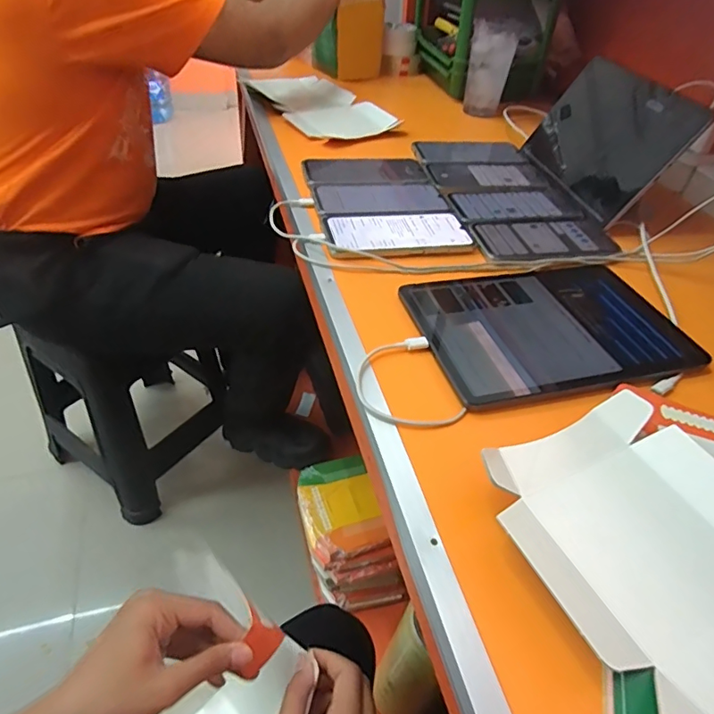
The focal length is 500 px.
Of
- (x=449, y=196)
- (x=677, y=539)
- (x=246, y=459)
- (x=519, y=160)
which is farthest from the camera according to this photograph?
(x=246, y=459)

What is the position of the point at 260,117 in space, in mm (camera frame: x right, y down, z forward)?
(-173, -428, 895)

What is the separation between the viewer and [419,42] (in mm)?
1118

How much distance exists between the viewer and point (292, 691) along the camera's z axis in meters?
0.341

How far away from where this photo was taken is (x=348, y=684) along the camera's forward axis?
0.332 metres

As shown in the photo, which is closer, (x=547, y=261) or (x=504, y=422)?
(x=504, y=422)

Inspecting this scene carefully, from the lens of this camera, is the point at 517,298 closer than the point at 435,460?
No

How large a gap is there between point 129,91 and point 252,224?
335mm

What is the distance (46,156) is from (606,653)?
0.894m

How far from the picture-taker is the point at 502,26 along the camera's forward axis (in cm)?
87.4

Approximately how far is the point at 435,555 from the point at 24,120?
2.725 ft

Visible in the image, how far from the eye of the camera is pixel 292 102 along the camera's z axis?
999 mm

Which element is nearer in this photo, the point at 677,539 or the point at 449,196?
the point at 677,539

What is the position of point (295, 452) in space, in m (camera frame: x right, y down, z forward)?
(-0.141, 0.222, 1.159)

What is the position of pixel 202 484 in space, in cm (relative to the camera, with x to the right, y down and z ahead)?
(-41.8, 34.3, 135.1)

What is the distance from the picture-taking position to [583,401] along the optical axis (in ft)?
1.357

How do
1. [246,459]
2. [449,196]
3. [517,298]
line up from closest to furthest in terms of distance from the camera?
[517,298] → [449,196] → [246,459]

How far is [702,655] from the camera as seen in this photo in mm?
275

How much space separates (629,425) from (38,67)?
33.76 inches

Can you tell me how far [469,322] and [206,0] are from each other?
0.609 meters

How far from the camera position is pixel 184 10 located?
0.697m

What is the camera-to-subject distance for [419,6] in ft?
3.724

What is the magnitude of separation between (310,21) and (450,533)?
83.4 centimetres
